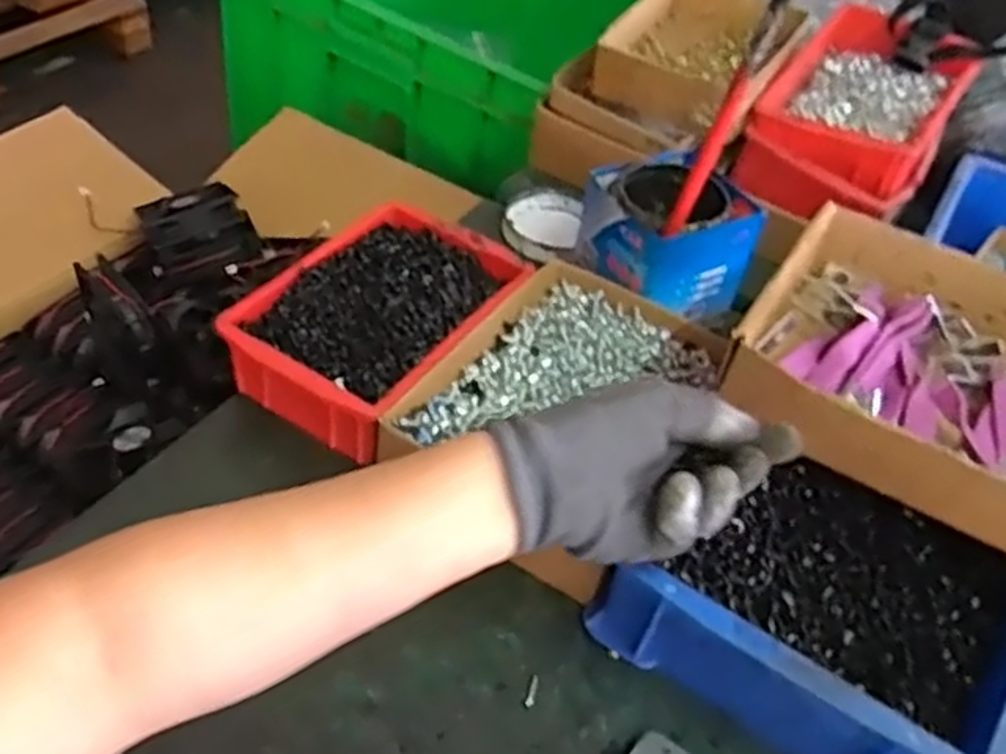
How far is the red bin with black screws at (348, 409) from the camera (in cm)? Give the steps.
Endpoints: (457, 226), (289, 424)
Actual span ≈ 18.0 cm
Apparent span = √((457 − 289)² + (424 − 226)²) = 260 px
Focal length ≈ 910 px
Distance from the camera = focal length × actual span / apparent span = 910 × 18.0 / 260 = 63.0 cm
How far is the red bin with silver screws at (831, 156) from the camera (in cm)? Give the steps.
Endpoints: (904, 19), (801, 219)
Actual span ≈ 19.3 cm
Apparent span = √((904 − 801)² + (219 − 19)²) = 225 px
Distance from the camera = focal length × actual span / apparent span = 910 × 19.3 / 225 = 78.1 cm
